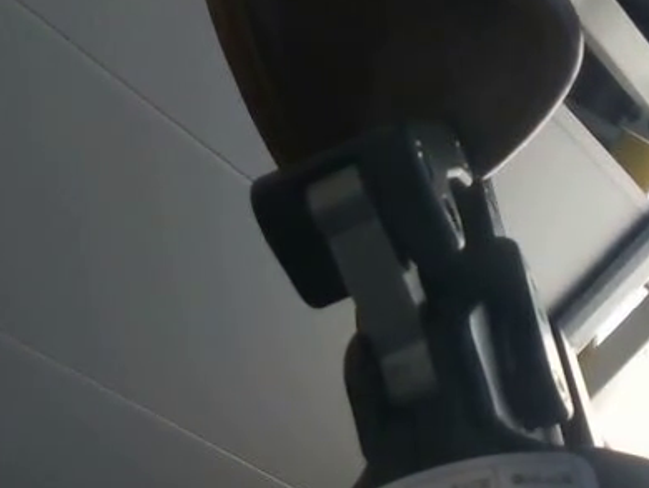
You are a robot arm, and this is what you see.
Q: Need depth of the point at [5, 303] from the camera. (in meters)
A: 1.547
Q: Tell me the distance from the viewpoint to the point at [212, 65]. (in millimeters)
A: 1501
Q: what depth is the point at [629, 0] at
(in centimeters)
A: 337.8
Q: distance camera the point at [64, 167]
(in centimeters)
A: 148.5
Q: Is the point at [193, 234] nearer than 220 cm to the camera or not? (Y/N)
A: Y
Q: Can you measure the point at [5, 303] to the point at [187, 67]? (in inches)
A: 17.9
